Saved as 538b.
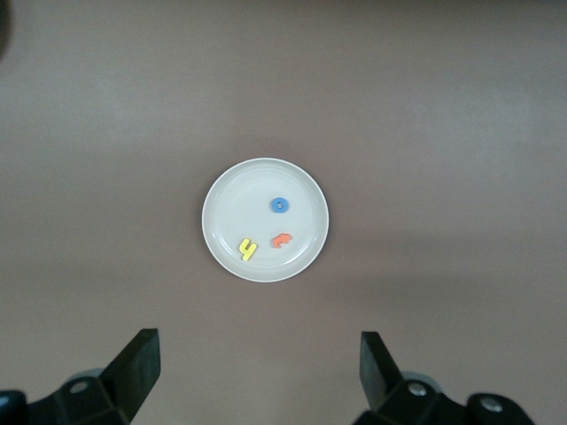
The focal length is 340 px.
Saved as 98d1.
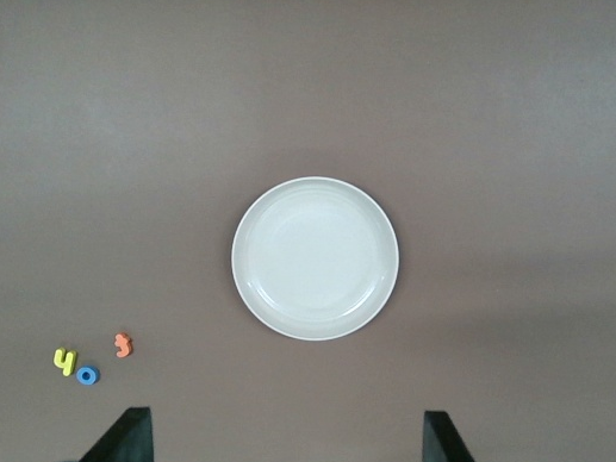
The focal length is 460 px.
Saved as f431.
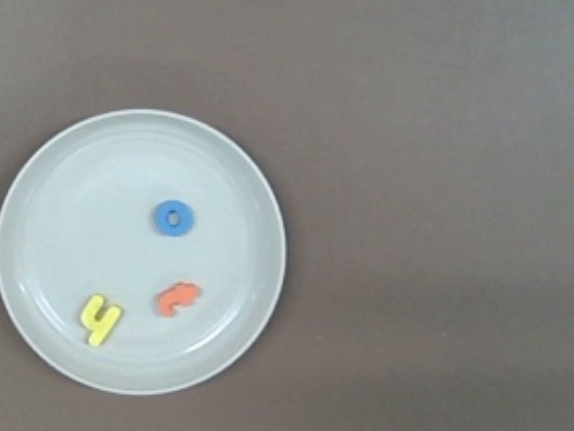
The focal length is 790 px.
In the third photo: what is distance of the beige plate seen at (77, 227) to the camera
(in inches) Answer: 21.1 inches.
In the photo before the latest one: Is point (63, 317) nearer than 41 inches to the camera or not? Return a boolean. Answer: True
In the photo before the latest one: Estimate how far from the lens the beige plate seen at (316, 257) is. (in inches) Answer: 22.4 inches.
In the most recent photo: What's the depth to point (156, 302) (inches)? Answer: 21.7 inches.
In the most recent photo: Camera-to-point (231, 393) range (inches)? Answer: 22.6 inches.
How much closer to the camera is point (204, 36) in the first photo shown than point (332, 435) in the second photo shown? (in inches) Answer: 3.4 inches.
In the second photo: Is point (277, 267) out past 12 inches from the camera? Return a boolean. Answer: True
